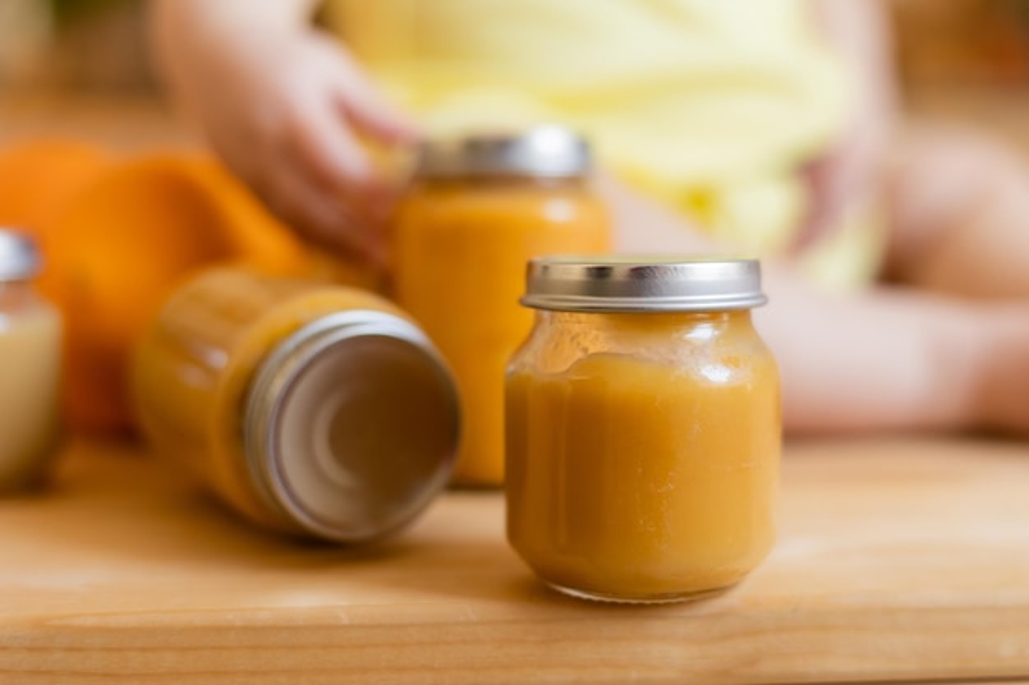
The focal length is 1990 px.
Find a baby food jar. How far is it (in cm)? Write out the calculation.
Pixel: (490, 258)
Edges: (454, 478), (513, 137)
Size in pixels = sqrt((513 - 454)**2 + (478 - 137)**2) = 346 px
True size ~ 10.0 cm
Distance = focal length * true size / size in pixels = 1990 * 10.0 / 346 = 57.5 cm
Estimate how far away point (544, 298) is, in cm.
47.2
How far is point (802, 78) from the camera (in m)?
0.805
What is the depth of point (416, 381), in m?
0.529
